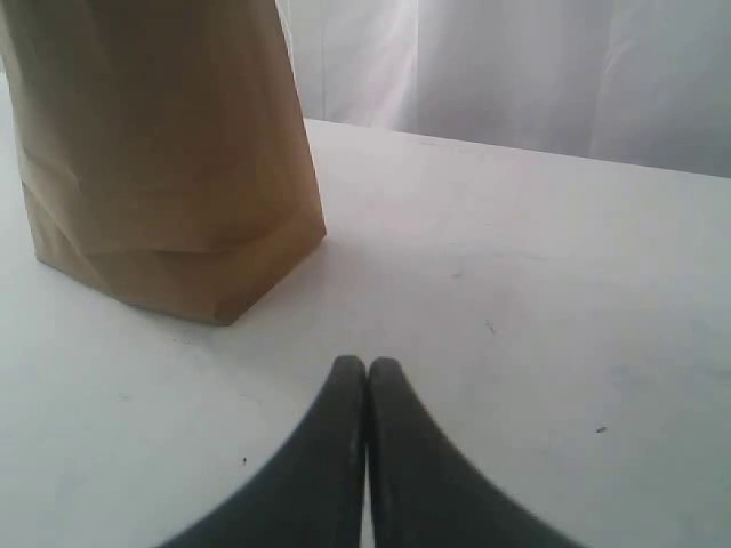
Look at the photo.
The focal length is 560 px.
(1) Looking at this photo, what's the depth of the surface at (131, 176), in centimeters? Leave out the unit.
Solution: 34.1
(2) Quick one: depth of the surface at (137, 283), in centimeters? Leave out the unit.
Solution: 40.8
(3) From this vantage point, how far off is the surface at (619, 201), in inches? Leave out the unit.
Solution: 23.4
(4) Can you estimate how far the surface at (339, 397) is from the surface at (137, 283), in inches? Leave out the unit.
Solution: 13.8
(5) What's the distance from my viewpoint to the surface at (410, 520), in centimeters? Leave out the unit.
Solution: 6.4
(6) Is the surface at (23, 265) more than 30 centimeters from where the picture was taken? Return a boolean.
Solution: true
